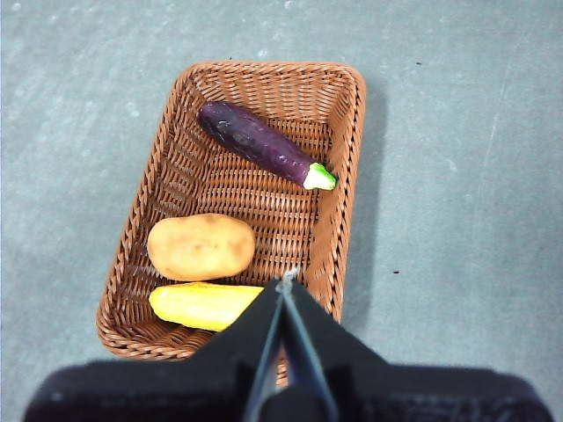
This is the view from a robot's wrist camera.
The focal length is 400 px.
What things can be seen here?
Basket, eggplant, potato, long yellow item, dark gripper

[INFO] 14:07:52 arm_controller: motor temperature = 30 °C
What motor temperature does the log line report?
The log line reports a motor temperature of 30 °C.

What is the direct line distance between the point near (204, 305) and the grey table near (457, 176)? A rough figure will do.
27 centimeters

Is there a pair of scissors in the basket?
No, there are no scissors in the basket.

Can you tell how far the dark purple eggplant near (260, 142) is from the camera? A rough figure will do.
37 centimeters

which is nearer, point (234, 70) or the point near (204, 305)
the point near (204, 305)

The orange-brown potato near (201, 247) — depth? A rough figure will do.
32 centimeters

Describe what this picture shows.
A dark gripper reaches over a brown woven basket holding a purple eggplant, a potato and a long yellow item on a grey-green surface.

